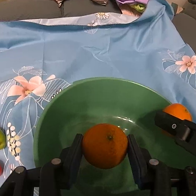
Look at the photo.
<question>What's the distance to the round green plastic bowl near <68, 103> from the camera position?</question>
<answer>Approximately 16.8 cm.</answer>
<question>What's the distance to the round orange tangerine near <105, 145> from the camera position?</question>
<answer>Approximately 9.7 cm.</answer>
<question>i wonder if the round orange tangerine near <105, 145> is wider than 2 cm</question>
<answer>Yep</answer>
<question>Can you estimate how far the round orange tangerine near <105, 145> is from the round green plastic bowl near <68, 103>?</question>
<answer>Around 9.4 cm, point to point.</answer>
